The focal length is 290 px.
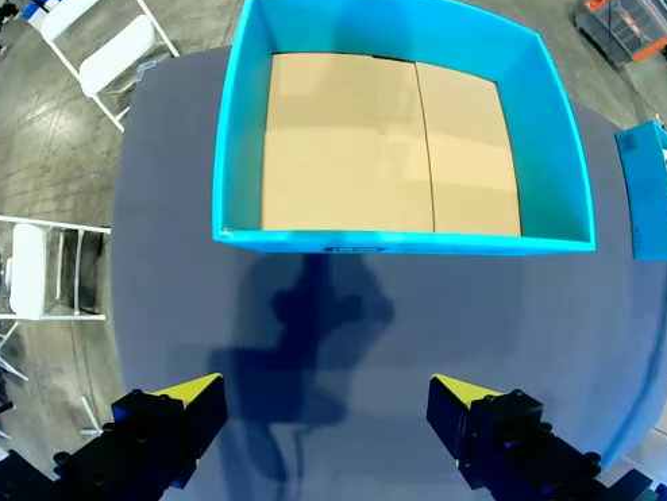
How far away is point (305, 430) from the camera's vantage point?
1.062ft

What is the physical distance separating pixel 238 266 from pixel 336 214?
13.4 cm

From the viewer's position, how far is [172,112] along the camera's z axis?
338 millimetres

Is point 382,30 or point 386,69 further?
point 386,69

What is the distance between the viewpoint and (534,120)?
0.959ft

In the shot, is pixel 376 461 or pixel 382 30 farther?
pixel 376 461

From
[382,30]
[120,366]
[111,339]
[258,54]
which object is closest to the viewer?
[258,54]

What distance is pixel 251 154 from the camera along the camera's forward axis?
0.907 ft

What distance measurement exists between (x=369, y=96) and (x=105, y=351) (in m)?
1.53

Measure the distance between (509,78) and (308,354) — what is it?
49.9 centimetres

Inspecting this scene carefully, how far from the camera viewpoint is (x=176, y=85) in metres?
0.34

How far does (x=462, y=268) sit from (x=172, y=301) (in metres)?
0.38

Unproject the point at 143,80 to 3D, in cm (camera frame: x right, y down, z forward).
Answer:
(-31.5, -29.6, 33.9)

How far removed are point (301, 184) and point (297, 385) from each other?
248 millimetres

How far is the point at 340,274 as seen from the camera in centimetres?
33.7

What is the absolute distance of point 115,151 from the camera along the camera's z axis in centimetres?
107.2

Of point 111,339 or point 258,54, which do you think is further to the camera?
point 111,339

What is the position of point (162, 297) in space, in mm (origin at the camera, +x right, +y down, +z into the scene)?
(-225, 59, 324)

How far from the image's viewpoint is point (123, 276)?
1.058 feet

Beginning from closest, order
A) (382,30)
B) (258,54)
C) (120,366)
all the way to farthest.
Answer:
(258,54) → (382,30) → (120,366)

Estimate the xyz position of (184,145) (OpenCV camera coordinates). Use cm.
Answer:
(-20.3, -14.9, 33.6)

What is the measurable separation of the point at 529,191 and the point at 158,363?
1.866ft

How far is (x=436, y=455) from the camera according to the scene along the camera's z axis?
1.079ft
